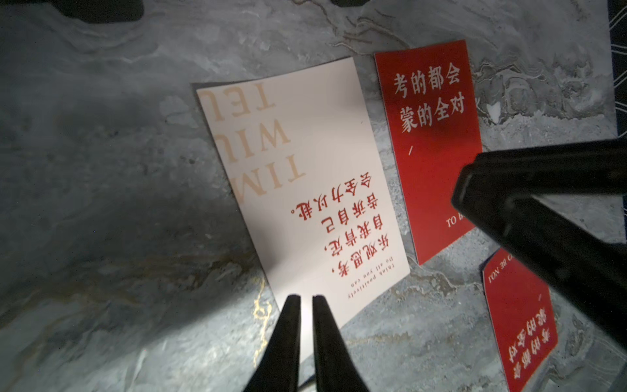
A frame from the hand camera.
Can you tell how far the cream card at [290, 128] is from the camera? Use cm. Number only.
12.3
